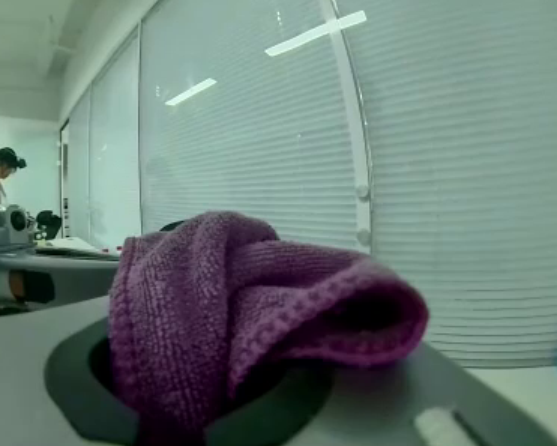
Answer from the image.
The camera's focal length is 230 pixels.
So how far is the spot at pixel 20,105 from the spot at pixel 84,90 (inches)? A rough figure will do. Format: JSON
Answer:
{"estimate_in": 80}
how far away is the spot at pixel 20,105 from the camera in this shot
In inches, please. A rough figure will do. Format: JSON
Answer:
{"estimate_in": 69}
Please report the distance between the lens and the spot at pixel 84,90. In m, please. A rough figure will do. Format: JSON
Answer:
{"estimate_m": 1.60}
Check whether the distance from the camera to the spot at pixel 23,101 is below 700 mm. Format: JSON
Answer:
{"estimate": false}
